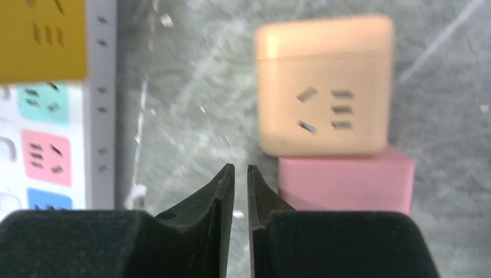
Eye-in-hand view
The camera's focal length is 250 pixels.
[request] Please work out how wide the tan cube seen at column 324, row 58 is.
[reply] ~54mm
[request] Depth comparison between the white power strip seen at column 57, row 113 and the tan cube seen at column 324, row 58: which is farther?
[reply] the white power strip
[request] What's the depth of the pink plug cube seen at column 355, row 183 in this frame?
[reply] ~108mm
